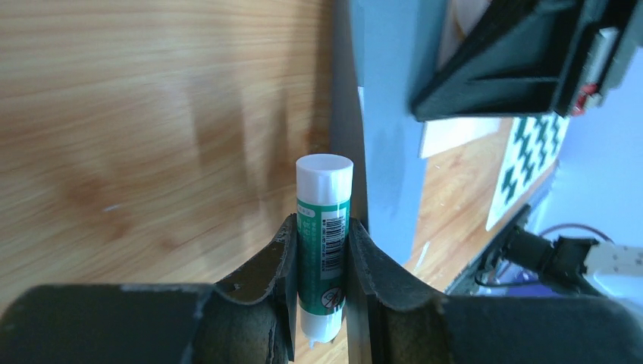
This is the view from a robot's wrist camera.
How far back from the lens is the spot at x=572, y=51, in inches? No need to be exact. 7 inches
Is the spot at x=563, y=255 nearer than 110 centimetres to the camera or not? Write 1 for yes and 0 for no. 1
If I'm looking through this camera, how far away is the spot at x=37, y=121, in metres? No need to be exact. 0.09 metres
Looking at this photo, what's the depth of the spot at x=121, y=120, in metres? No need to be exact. 0.10 metres
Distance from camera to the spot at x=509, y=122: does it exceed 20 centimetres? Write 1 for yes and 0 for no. 1
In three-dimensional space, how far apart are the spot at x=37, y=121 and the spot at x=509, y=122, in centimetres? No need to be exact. 41 centimetres
